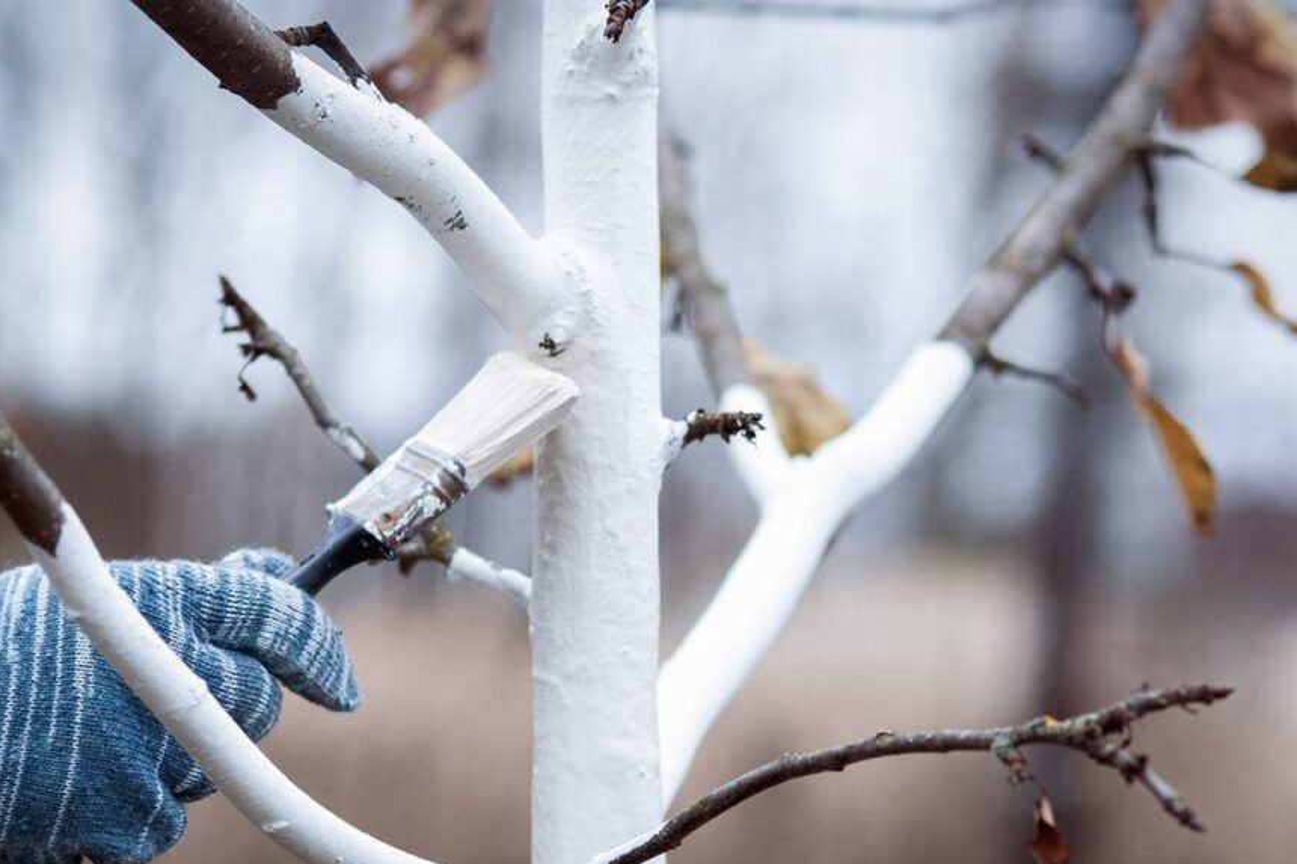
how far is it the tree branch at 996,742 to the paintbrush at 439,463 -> 19.8 cm
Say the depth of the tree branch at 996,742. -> 58.1 cm
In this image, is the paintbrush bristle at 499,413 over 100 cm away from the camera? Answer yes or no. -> no
